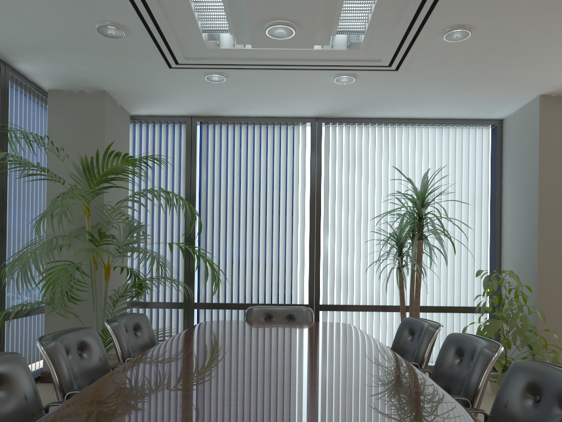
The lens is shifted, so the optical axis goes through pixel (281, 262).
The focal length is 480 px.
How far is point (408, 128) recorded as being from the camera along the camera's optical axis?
5.94 meters

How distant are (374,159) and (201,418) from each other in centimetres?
491

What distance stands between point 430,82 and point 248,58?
1796mm

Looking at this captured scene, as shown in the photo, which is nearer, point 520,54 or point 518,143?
point 520,54

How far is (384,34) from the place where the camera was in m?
3.74

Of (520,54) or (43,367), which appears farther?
(43,367)

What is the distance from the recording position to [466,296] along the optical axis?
5918 millimetres

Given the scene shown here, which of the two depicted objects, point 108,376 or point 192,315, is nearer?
point 108,376

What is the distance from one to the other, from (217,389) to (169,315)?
4.16 m

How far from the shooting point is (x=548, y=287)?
4.98 meters

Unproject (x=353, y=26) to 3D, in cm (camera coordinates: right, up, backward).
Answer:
(55, 180, -370)

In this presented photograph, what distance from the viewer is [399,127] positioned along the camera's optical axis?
5.96 metres

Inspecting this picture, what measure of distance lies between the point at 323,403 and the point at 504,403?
0.86 metres

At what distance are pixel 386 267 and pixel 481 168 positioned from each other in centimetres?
168

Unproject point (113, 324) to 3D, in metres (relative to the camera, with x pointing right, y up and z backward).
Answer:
(-1.15, -0.43, -3.33)

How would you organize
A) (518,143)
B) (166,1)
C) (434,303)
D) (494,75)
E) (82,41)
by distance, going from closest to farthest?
(166,1), (82,41), (494,75), (518,143), (434,303)

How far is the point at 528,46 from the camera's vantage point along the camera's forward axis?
12.8 ft

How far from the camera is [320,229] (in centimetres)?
585

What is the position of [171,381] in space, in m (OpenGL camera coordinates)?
(-0.47, -0.51, -2.08)

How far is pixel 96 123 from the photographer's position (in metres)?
5.03

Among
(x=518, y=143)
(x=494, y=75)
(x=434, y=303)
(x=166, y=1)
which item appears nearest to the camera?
(x=166, y=1)

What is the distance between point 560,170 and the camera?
4.98 meters

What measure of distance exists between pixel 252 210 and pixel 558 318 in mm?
3590
